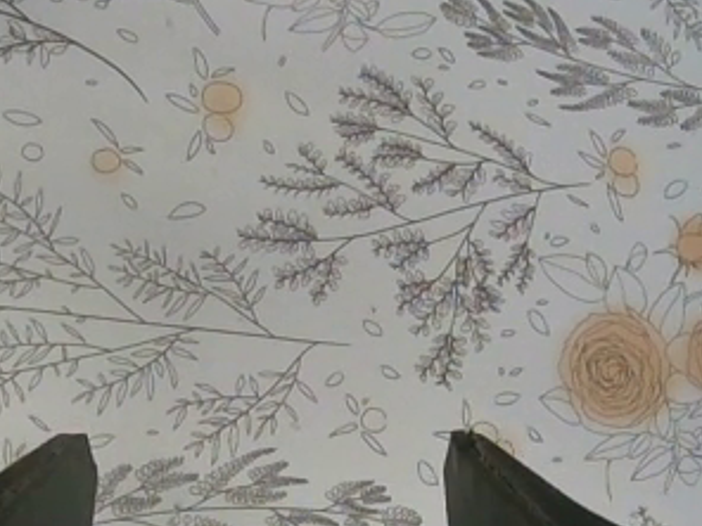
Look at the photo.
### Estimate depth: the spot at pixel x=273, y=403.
Somewhere near 0.286 meters.

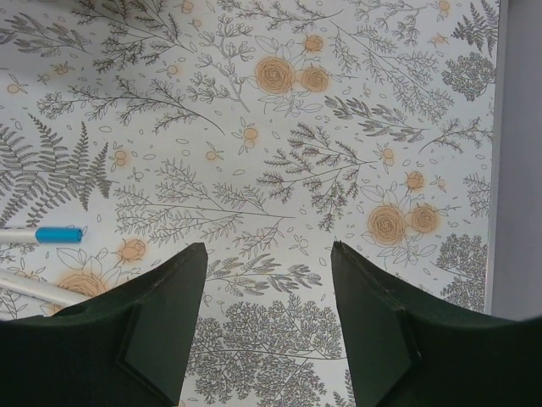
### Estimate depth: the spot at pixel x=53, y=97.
Somewhere near 0.287 meters.

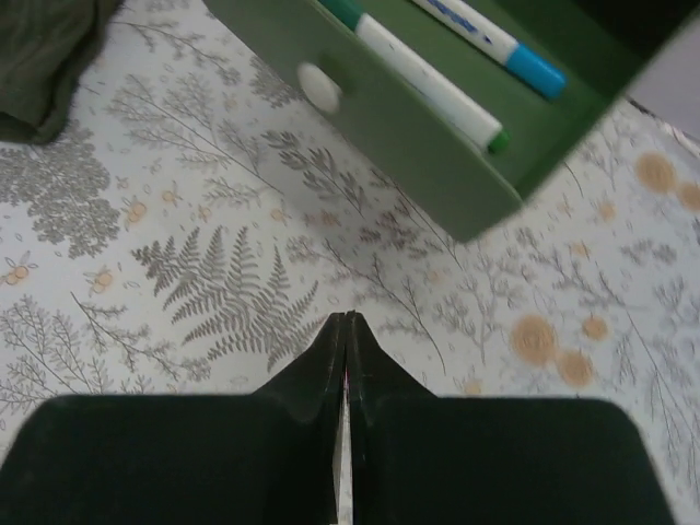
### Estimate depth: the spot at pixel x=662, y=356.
Somewhere near 0.354 meters.

